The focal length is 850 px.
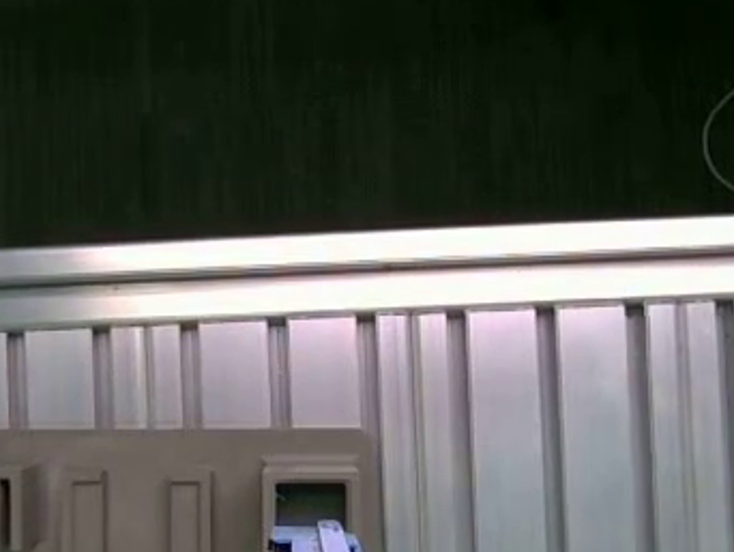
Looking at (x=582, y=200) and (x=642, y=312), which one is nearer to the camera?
(x=642, y=312)

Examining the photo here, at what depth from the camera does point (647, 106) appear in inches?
50.42

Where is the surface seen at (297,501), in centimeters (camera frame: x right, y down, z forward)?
(-2.9, 9.4, 34.6)

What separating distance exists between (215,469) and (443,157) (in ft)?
3.071

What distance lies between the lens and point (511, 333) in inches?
15.24

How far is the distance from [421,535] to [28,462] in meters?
0.177

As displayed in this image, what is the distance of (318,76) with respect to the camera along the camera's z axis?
124.8 centimetres

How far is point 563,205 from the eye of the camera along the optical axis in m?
1.255

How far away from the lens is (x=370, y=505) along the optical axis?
1.207 ft

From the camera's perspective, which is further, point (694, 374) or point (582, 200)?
point (582, 200)

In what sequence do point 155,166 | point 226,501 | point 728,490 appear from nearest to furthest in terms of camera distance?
point 226,501, point 728,490, point 155,166

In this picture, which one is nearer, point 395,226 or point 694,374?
point 694,374

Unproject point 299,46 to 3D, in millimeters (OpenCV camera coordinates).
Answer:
(-99, -328, 1251)

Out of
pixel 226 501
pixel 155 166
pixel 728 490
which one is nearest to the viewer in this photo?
pixel 226 501

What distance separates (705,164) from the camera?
4.193ft

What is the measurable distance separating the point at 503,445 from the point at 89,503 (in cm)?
18.4

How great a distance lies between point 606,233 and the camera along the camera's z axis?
39.3 cm

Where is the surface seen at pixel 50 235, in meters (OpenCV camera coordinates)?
(-0.456, -0.060, 1.195)

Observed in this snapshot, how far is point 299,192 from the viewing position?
1.227 metres

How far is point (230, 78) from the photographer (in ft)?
4.063

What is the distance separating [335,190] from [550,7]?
15.90 inches

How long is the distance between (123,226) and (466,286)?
90.8 cm

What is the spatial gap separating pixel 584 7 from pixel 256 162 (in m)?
0.519
